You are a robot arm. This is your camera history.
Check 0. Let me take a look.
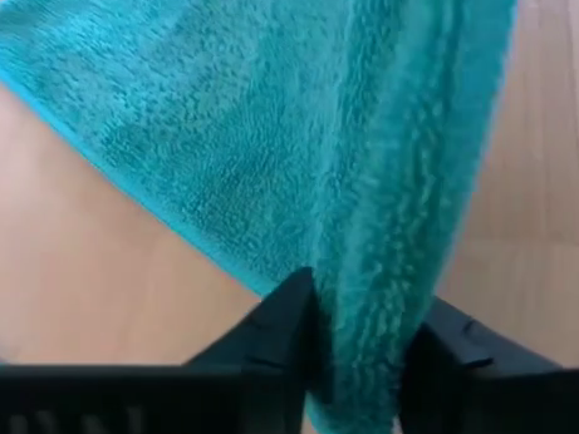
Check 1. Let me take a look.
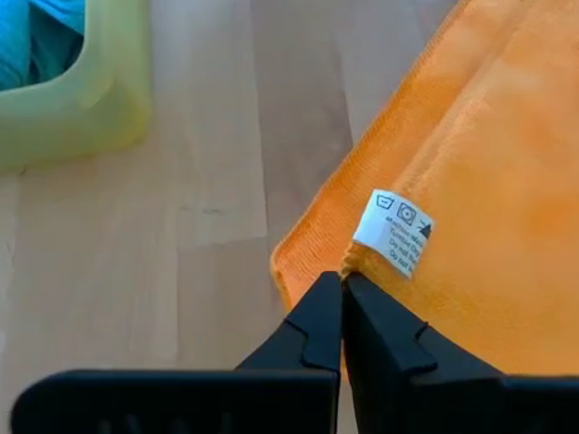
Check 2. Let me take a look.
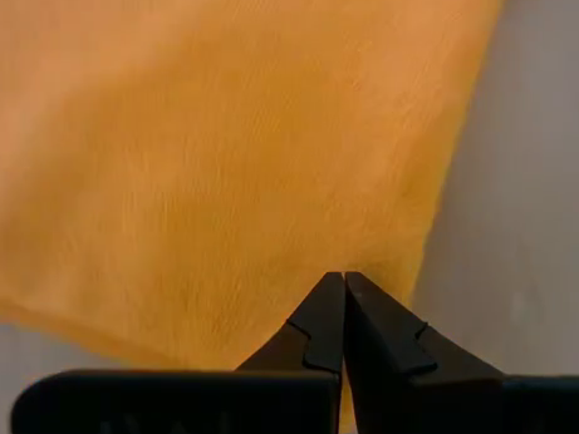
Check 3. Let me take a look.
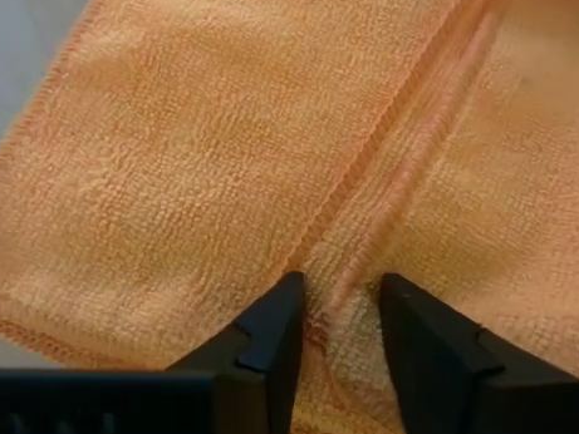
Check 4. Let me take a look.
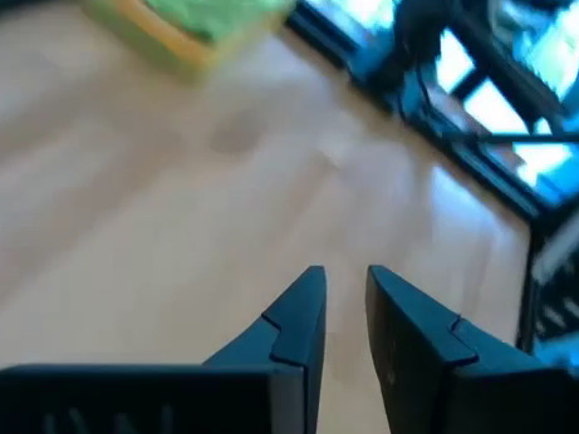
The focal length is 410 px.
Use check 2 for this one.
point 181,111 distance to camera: 0.13m
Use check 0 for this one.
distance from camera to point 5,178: 0.19m
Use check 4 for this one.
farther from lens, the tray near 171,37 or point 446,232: point 446,232
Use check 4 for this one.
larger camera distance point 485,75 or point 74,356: point 485,75
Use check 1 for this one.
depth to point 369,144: 0.19m
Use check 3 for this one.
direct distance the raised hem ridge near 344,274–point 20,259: 0.09m
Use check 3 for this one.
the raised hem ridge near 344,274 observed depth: 0.11m
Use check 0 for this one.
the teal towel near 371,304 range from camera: 0.08m
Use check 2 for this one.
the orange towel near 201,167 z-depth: 0.13m
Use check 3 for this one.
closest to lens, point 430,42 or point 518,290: point 518,290
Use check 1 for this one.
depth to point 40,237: 0.22m
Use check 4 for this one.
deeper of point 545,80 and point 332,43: point 545,80
